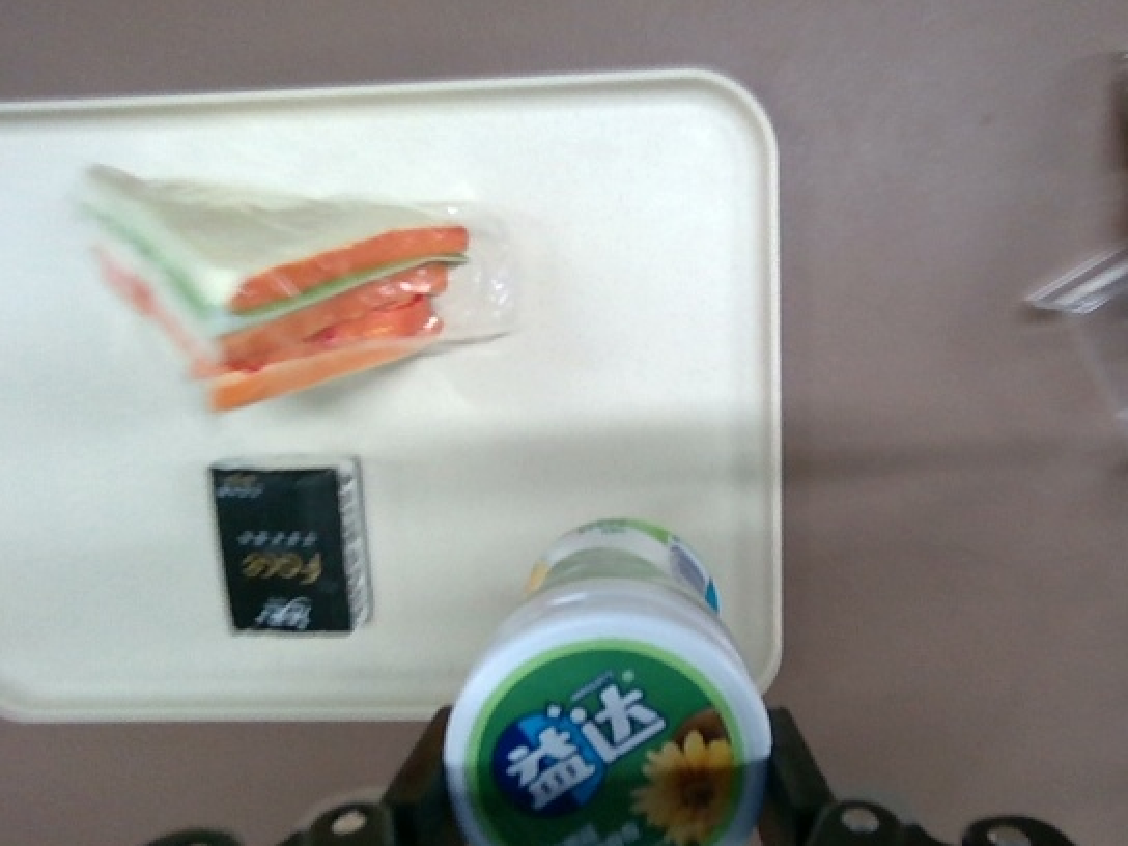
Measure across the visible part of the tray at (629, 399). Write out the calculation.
True span ~ 27.7 cm
Opposite edges: (384, 86), (392, 719)
Apparent span = sqrt((392 - 384)**2 + (719 - 86)**2) = 633 px
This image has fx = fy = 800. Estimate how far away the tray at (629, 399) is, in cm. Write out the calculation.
Depth = focal length * true span / apparent span = 800 * 27.7 / 633 = 35.0 cm
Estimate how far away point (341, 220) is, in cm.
27.8
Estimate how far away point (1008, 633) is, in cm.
35.5
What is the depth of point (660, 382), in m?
0.34
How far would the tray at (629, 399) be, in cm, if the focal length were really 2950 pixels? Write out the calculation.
Depth = focal length * true span / apparent span = 2950 * 27.7 / 633 = 129.1 cm
